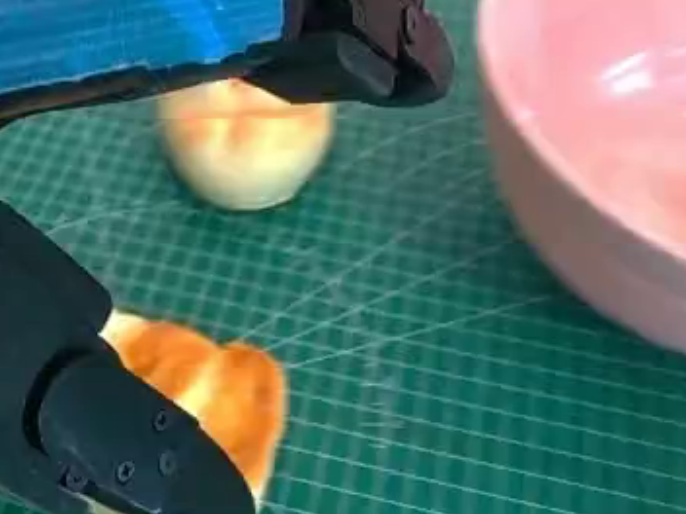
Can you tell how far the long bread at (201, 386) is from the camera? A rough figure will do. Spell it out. twenty-two centimetres
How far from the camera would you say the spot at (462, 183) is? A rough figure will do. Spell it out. thirty-four centimetres
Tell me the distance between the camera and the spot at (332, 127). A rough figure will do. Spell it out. thirty-two centimetres
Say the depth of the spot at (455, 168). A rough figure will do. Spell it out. thirty-four centimetres
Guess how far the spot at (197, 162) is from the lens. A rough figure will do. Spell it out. thirty centimetres
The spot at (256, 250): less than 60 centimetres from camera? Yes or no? yes
